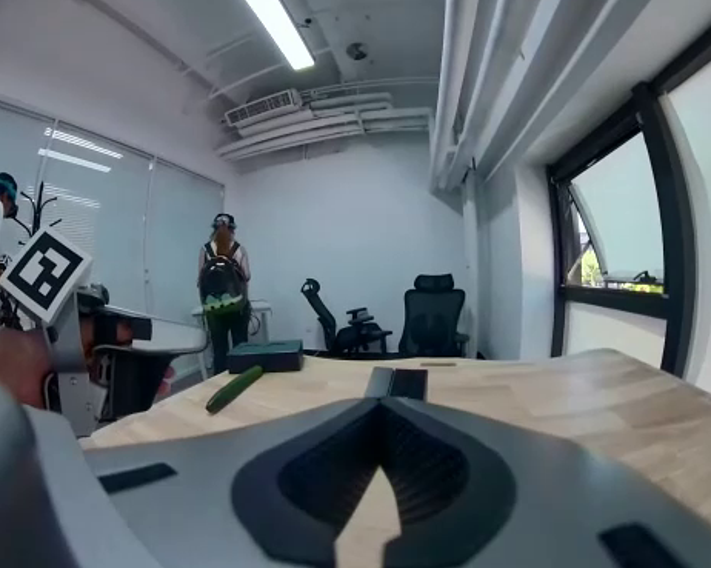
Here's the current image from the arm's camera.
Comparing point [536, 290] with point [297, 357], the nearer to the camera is point [297, 357].
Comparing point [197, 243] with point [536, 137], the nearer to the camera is point [536, 137].
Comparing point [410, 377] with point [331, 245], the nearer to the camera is point [410, 377].
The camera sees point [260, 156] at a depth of 3.00 metres.
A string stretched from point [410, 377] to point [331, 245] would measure 2.41 metres.
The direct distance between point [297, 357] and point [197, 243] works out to 2.66 metres.
